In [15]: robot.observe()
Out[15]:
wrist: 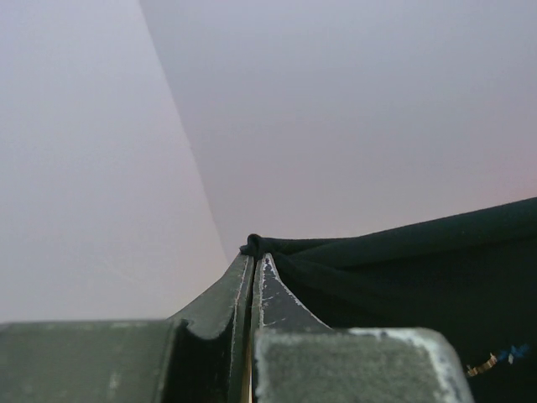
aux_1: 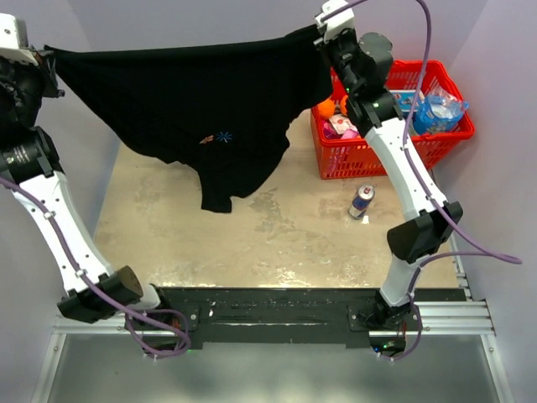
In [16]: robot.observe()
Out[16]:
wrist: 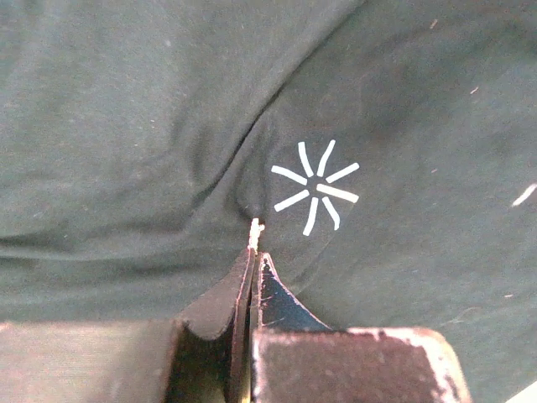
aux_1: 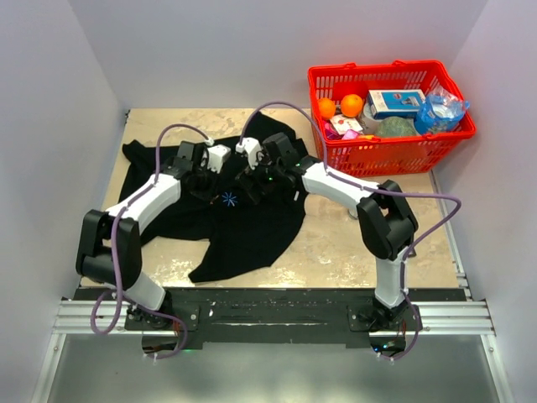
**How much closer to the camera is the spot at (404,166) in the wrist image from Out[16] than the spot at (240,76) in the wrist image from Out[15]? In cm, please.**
32.9 cm

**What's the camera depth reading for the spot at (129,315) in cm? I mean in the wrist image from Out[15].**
34.5 cm

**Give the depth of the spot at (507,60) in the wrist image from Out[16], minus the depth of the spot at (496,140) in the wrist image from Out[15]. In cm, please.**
-38.2 cm

